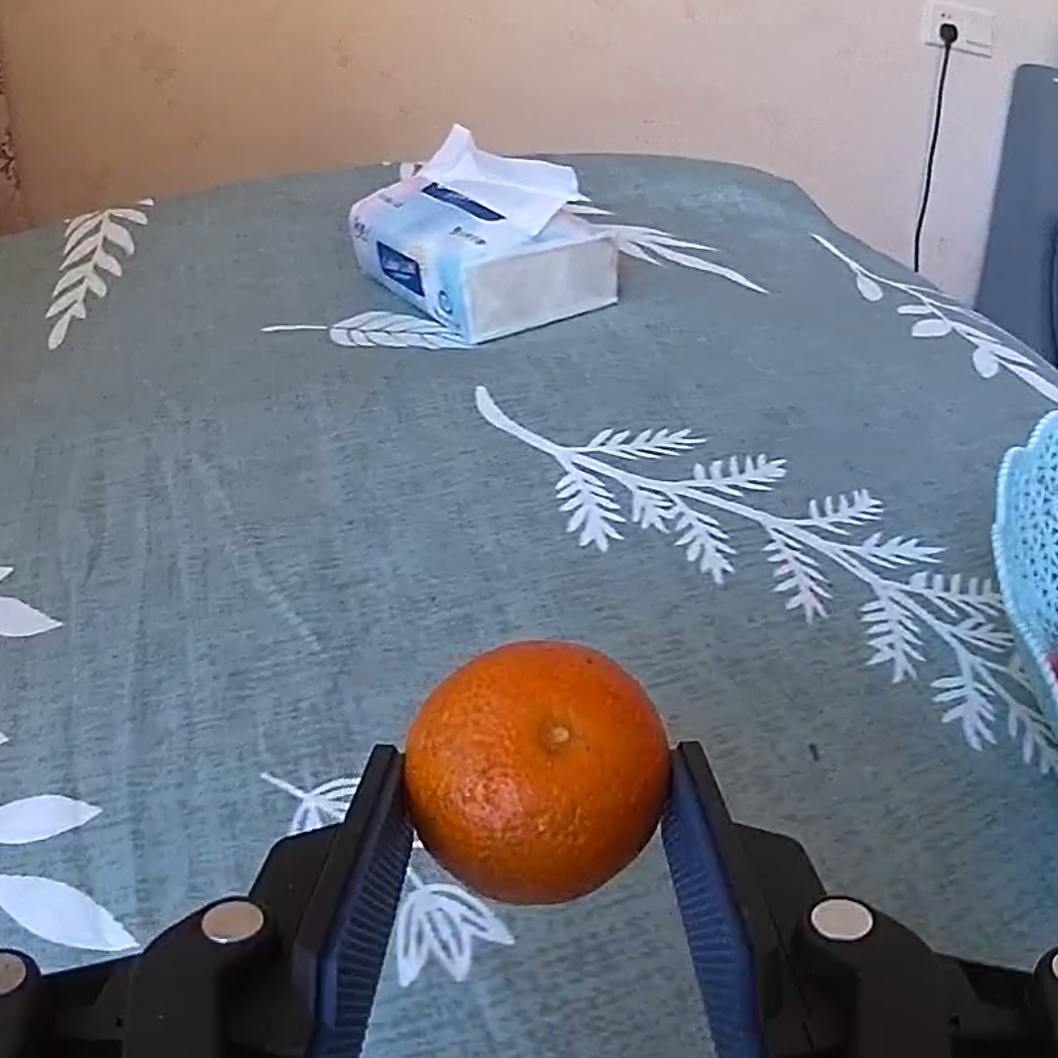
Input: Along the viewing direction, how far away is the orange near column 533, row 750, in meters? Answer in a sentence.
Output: The camera sees the orange near column 533, row 750 at a depth of 0.105 meters.
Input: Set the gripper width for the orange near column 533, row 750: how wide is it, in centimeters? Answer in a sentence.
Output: The estimated width of the orange near column 533, row 750 is 3.6 centimeters.
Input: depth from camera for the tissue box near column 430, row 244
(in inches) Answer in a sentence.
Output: The distance from the camera to the tissue box near column 430, row 244 is 14.5 inches.
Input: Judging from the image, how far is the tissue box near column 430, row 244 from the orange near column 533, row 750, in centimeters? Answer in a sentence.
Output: The actual distance between the tissue box near column 430, row 244 and the orange near column 533, row 750 is close to 32.0 centimeters.
